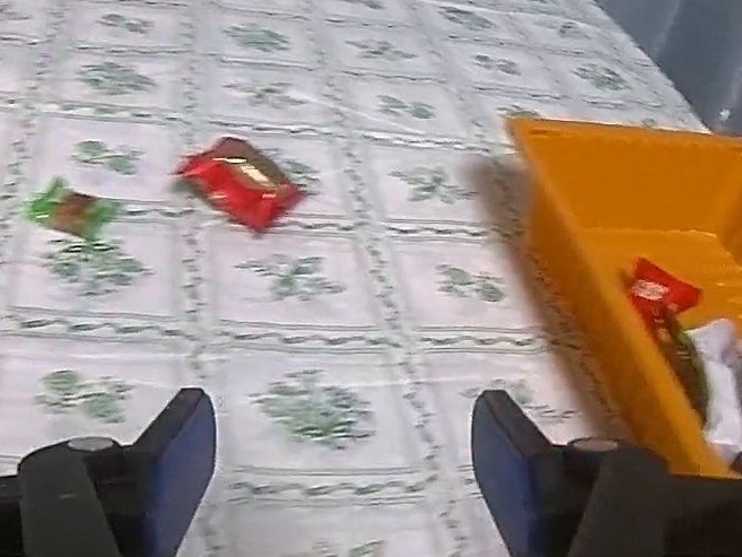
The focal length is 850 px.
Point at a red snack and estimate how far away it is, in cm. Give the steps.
Pixel: (233, 173)
Opposite edges: (205, 149), (277, 216)
Span in the image = sqrt((277 - 205)^2 + (216 - 149)^2) = 98 px
Actual span ≈ 5.5 cm
Distance from the camera = focal length * actual span / span in the image = 850 * 5.5 / 98 = 47.7 cm
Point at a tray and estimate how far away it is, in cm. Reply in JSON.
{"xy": [709, 208], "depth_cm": 55.2}
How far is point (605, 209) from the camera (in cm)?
52.8
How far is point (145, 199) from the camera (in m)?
0.460
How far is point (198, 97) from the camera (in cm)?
55.1
